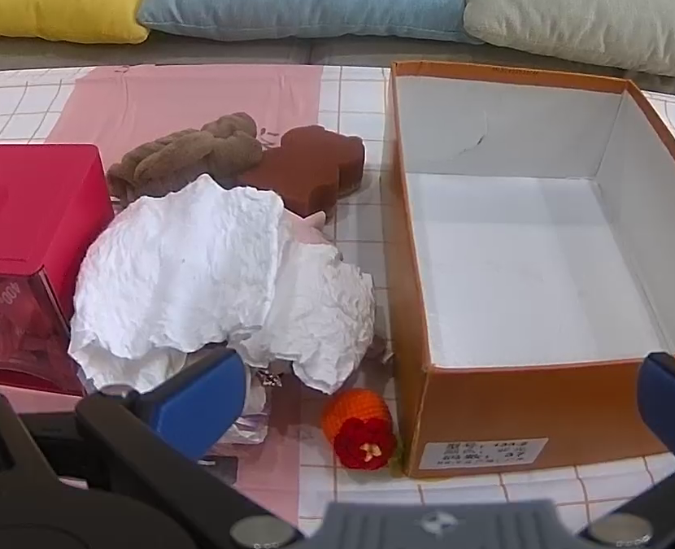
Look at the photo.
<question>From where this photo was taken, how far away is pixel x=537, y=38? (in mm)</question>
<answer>642 millimetres</answer>
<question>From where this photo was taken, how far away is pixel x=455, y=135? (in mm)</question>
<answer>494 millimetres</answer>
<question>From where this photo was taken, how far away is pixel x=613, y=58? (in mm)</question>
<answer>649 millimetres</answer>
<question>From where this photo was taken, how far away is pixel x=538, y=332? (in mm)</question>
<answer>415 millimetres</answer>
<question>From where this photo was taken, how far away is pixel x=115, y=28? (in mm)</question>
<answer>663 millimetres</answer>
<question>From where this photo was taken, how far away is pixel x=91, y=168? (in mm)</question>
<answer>352 millimetres</answer>
